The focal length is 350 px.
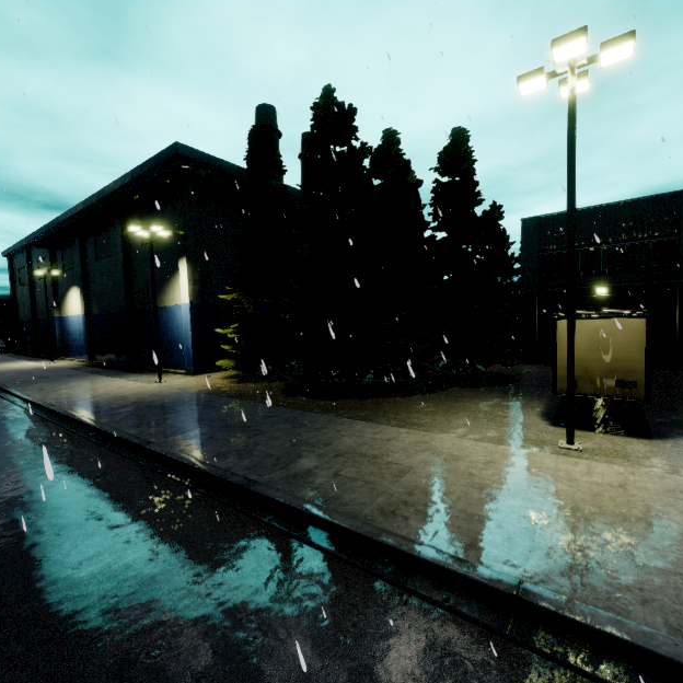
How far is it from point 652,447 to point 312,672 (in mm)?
10304

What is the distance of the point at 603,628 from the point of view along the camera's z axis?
393cm

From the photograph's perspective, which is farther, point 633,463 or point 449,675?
point 633,463

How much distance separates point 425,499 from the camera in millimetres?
6828

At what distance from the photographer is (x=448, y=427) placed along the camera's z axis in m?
11.6

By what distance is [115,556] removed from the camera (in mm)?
5845

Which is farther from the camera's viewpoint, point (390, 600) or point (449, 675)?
point (390, 600)

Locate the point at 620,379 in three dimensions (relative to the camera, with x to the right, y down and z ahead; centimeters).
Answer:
(801, 110, 1017)

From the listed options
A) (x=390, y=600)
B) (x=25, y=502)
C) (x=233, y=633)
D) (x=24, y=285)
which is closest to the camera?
(x=233, y=633)

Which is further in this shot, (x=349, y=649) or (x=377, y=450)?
(x=377, y=450)

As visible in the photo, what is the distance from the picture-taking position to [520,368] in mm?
23185

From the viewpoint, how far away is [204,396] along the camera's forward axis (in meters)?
17.1

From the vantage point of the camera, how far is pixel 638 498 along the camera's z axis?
6.61m

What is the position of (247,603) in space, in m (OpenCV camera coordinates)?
(-1.28, 3.59, 4.78)

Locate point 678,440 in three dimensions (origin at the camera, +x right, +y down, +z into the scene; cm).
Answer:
(934, 276, 983)

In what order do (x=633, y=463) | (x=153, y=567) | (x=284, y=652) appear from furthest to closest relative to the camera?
(x=633, y=463) > (x=153, y=567) > (x=284, y=652)

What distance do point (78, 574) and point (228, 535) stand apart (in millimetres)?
2254

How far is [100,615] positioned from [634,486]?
30.9 ft

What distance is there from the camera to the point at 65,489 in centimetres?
832

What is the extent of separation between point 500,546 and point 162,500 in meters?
6.76

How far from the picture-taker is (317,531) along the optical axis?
6245 millimetres

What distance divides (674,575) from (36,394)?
25.8m

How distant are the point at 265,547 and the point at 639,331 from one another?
11.0m
